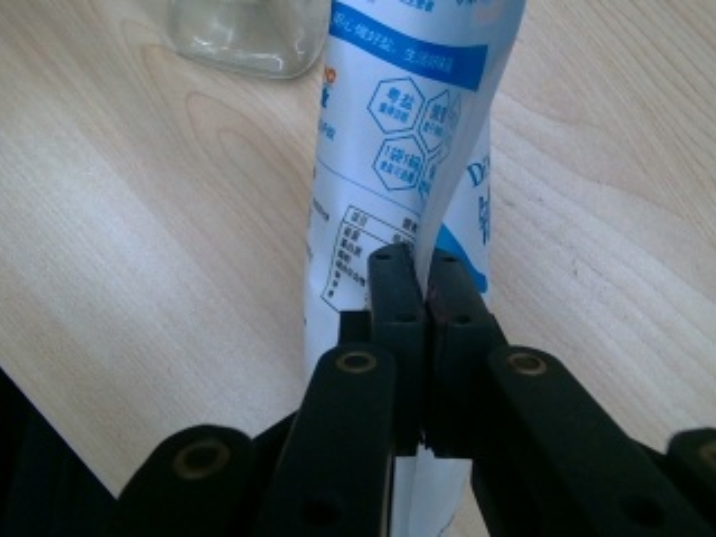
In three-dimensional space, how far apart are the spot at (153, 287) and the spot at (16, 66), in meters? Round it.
approx 0.12 m
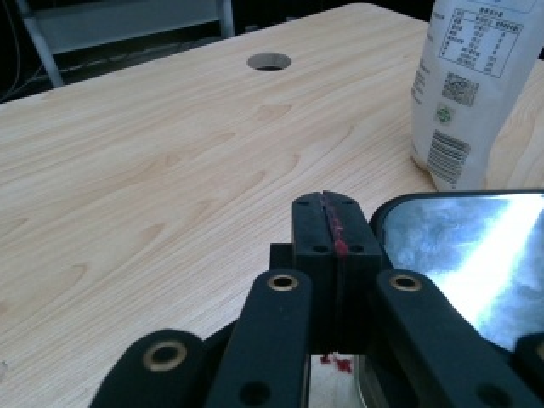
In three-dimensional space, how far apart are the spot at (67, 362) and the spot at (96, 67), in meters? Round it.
approx 1.62 m
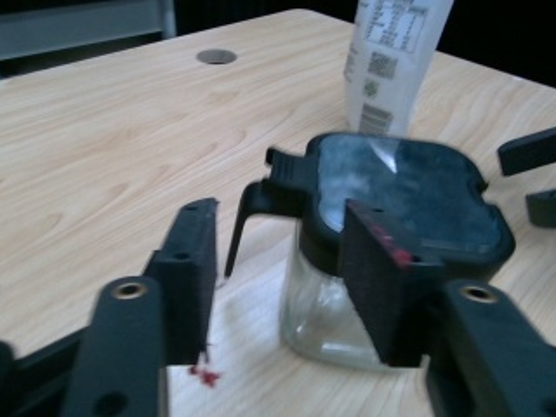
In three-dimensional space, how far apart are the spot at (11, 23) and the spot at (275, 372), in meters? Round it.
approx 1.60 m
